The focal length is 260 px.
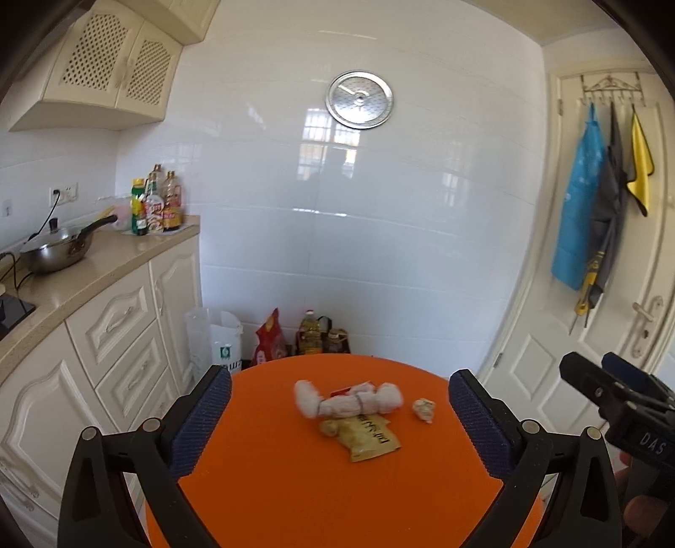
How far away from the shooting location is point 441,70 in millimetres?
832

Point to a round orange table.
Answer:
[274,464]

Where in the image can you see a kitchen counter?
[106, 261]

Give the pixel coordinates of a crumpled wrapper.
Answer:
(424,409)

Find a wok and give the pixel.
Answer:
(59, 249)

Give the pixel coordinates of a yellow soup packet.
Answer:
(371,439)

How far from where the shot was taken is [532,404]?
1.023 metres

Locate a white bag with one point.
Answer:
(215, 337)
